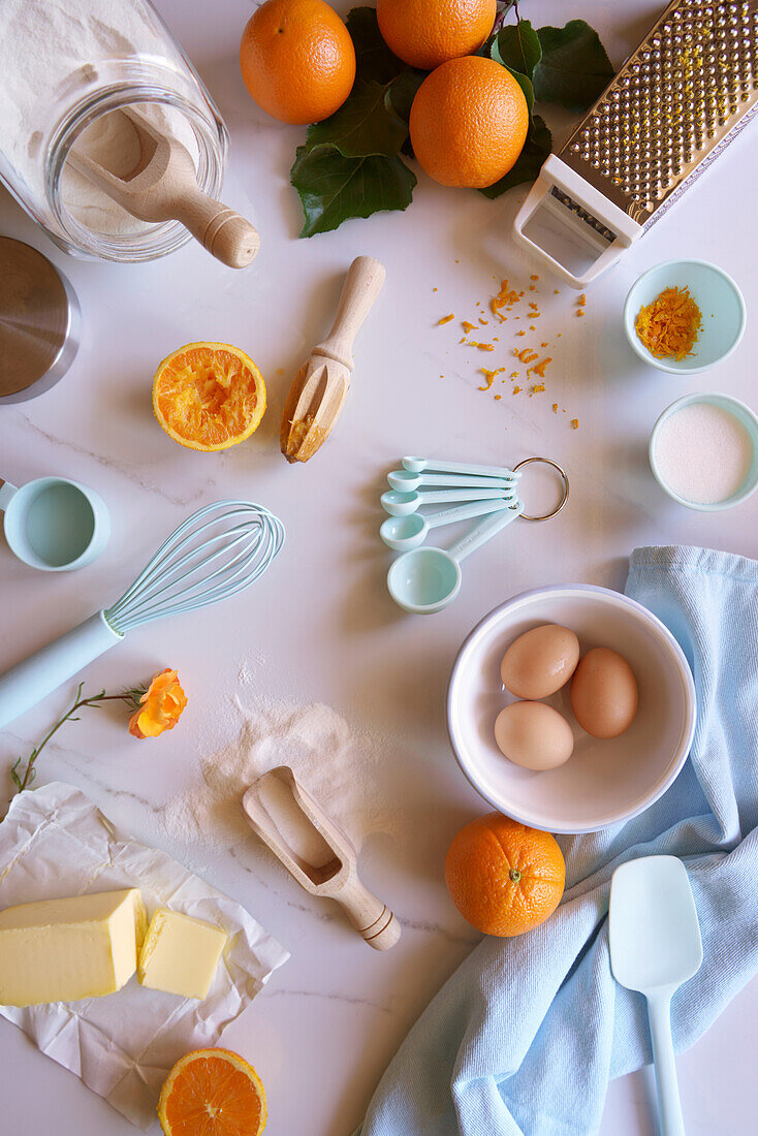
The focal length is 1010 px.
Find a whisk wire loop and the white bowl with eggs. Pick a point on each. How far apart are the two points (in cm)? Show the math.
Whisk wire loop: pixel (200, 563), depth ≈ 65.0 cm
White bowl with eggs: pixel (593, 759), depth ≈ 62.4 cm
Gap across the image ≈ 27.5 cm
Depth gap = 65.0 - 62.4 = 2.6 cm
Total distance = sqrt(gap across the image^2 + depth gap^2) = sqrt(27.5^2 + 2.6^2) = 27.6 cm
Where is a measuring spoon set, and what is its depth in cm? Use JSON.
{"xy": [445, 487], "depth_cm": 65.8}
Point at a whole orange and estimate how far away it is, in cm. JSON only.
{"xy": [468, 123], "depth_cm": 58.4}
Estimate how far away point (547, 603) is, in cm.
60.3
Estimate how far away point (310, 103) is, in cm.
60.9
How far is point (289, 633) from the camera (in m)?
0.657
